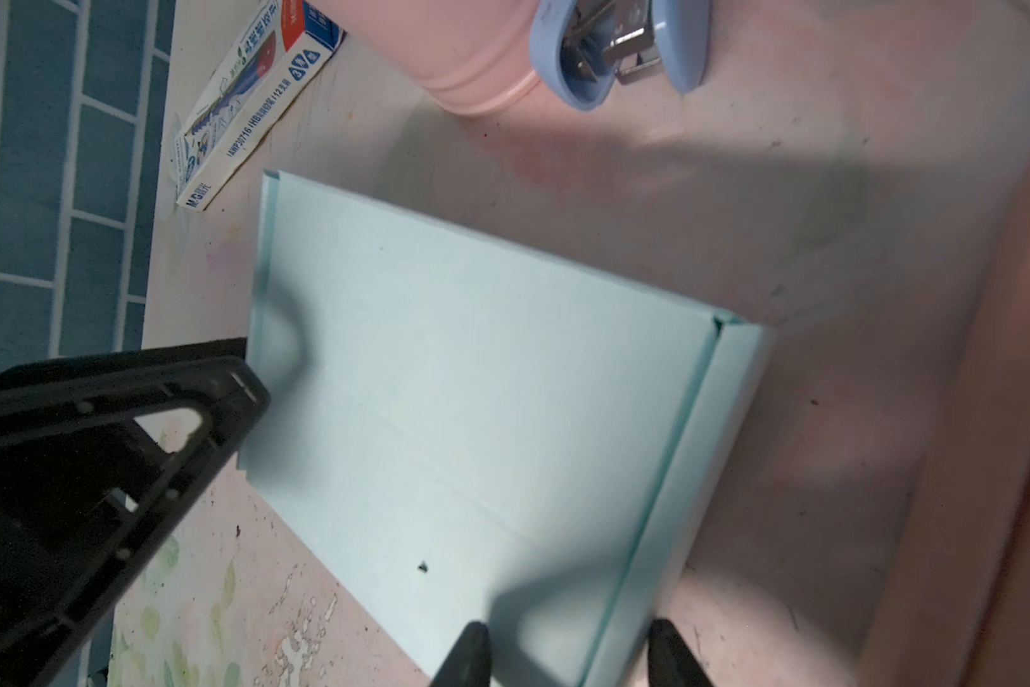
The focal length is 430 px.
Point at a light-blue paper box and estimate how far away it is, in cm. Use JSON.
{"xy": [489, 445], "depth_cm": 9.8}
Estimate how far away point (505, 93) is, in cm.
15.3
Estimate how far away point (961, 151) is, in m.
0.091
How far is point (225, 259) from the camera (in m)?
0.299
